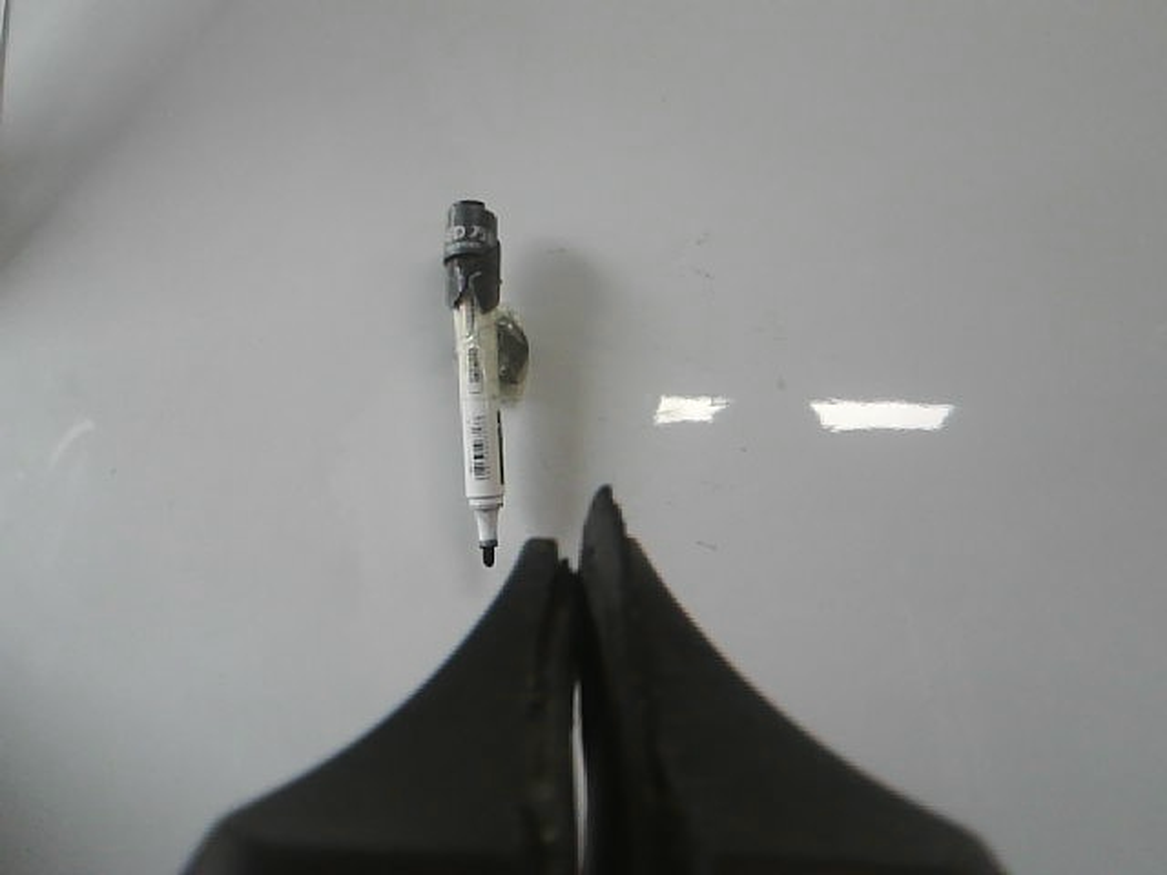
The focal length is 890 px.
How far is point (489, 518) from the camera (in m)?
0.34
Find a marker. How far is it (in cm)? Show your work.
Pixel: (471, 226)
Edges: (468, 200), (487, 566)
Size in pixels = sqrt((487 - 468)^2 + (566 - 200)^2) = 366 px
Actual size: about 13.9 cm
Depth = focal length * actual size / size in pixels = 890 * 13.9 / 366 = 33.8 cm
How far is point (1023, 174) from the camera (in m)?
0.36
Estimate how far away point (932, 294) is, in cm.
36.0
